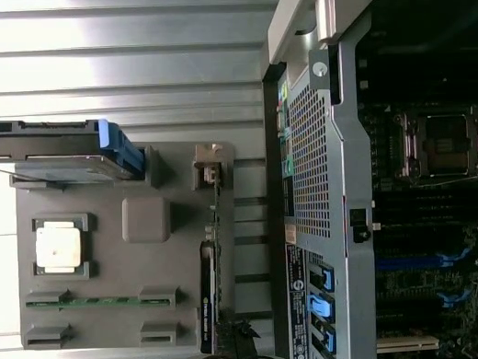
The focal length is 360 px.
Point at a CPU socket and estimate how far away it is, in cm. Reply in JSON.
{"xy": [443, 140], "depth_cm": 36.0}
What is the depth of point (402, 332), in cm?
36.7
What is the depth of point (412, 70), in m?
0.357
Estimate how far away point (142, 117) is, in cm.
37.0
